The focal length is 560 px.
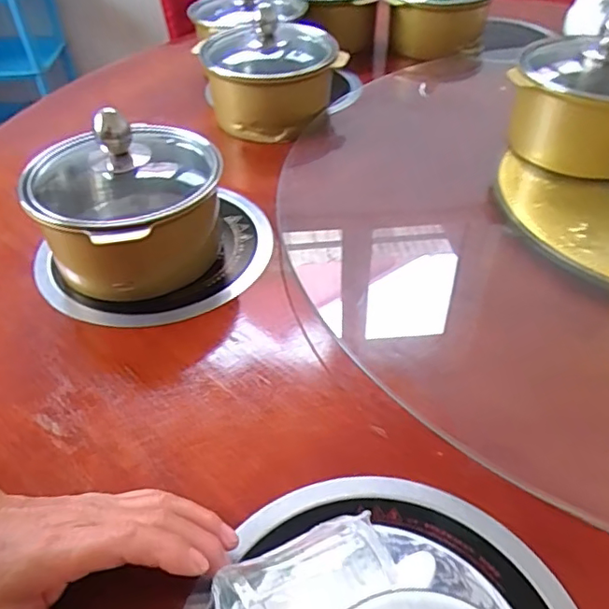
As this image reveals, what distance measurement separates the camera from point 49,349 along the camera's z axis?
439 millimetres

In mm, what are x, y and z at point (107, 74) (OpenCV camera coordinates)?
(-274, -320, 777)

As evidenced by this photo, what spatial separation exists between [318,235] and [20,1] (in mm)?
1384

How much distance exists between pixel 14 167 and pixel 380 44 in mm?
631

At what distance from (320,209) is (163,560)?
136.7 centimetres

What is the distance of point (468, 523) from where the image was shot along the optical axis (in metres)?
0.34

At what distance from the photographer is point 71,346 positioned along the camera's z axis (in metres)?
0.44

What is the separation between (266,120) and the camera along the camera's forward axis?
0.68 metres

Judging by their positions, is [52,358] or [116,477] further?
[52,358]

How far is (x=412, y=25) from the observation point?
2.865ft

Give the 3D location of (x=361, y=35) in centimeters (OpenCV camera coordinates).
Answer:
(9.4, -44.0, 91.1)

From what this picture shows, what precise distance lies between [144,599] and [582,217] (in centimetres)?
48.7

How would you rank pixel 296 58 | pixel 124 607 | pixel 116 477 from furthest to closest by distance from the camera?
pixel 296 58 > pixel 116 477 > pixel 124 607

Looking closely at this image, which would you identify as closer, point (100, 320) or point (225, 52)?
point (100, 320)

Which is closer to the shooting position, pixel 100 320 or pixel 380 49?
pixel 100 320

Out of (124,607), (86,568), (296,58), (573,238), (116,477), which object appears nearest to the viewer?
(86,568)

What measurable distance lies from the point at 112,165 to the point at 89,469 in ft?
0.79

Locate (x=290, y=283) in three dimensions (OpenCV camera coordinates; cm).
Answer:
(-1.2, -1.8, 48.8)

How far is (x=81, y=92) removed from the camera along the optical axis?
2.409 ft

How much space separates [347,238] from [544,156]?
129.8 cm

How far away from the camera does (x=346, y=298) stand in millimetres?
2353

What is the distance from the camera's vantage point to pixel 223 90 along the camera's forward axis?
2.190 feet

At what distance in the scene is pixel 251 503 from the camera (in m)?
0.35
